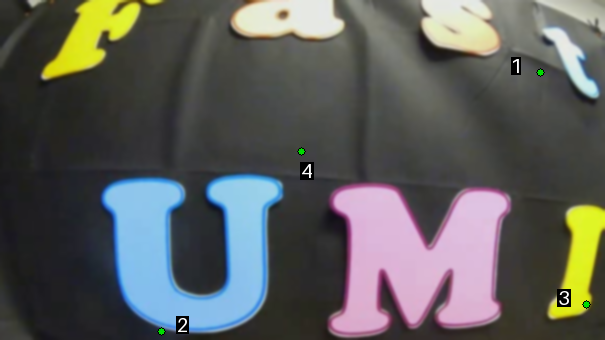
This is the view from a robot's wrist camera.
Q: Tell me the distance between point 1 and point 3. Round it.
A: About 26 in.
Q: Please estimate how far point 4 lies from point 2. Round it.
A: About 18 in.
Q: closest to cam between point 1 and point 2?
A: Point 2.
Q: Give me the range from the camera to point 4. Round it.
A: About 24 in.
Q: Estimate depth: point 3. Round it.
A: About 21 in.
